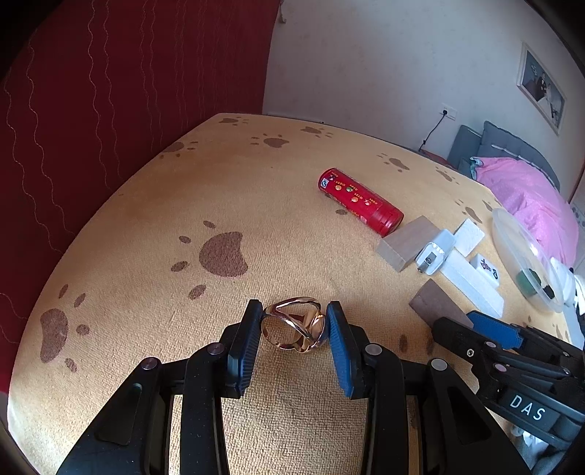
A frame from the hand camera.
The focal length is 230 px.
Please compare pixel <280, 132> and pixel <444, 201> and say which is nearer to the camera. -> pixel <444, 201>
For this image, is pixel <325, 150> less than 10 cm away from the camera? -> no
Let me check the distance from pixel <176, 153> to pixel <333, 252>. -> approximately 25.1 cm
